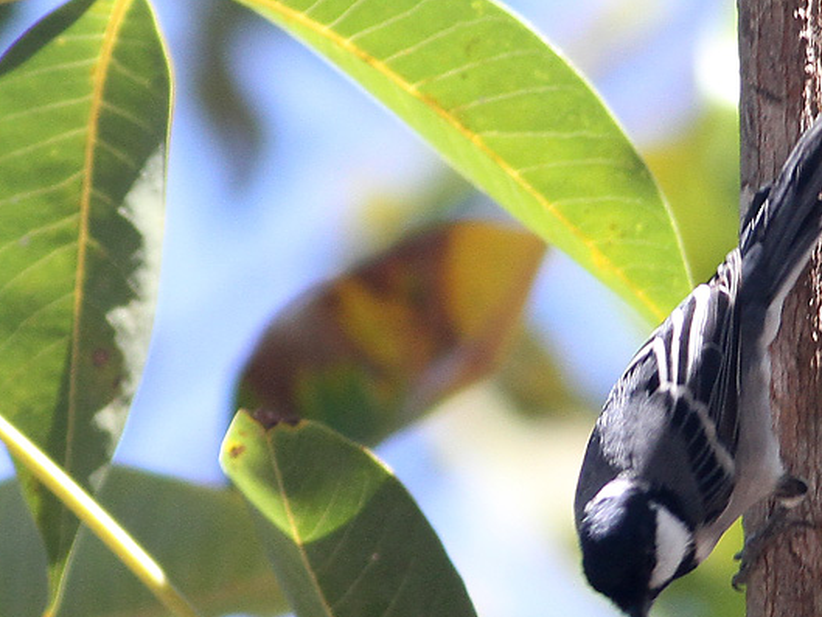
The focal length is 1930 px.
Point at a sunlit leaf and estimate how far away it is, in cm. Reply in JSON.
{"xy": [395, 330], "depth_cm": 40.8}
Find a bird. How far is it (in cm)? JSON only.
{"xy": [704, 393], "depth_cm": 46.4}
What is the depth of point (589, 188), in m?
0.354
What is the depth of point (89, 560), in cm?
38.8
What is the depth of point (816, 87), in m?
0.353
